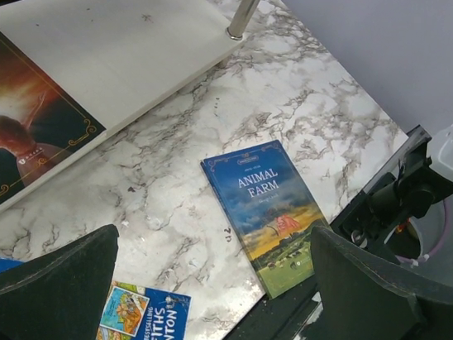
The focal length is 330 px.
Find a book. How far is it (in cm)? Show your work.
Position in the image: (270, 207)
Edges: (241, 150), (307, 277)
Apparent span = √((307 - 241)² + (277 - 150)²) = 143 px
Real span ≈ 20.6 cm
Distance = focal length × real span / apparent span = 330 × 20.6 / 143 = 47.5 cm
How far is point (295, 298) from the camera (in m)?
0.432
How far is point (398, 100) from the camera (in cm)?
73.9
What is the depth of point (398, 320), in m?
0.074
